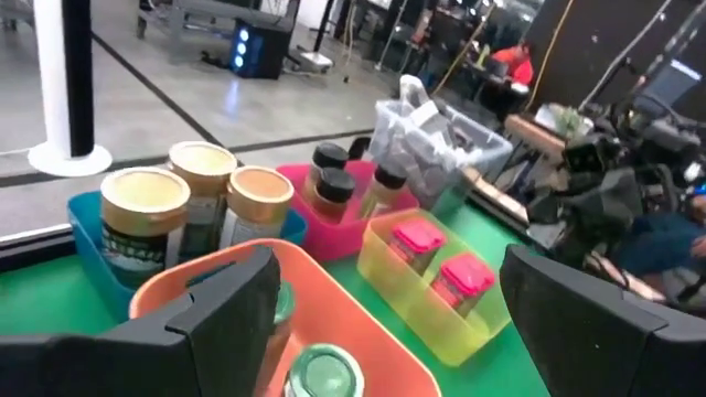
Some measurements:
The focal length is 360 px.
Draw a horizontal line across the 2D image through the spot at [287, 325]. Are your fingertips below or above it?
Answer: above
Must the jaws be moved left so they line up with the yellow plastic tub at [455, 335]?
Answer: no
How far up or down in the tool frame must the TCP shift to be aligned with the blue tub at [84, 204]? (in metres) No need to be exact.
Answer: 0.05 metres down
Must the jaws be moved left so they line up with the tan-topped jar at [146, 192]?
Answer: yes
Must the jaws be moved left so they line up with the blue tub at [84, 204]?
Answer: yes
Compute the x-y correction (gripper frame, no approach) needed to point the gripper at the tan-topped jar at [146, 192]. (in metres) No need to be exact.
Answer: 0.17 metres to the left / 0.03 metres down
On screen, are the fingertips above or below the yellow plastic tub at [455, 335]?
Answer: above
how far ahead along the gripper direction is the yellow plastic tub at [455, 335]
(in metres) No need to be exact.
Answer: 0.20 metres
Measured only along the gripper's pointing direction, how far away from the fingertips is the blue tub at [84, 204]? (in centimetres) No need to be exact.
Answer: 19 centimetres
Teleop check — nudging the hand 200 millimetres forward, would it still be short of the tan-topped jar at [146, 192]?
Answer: no
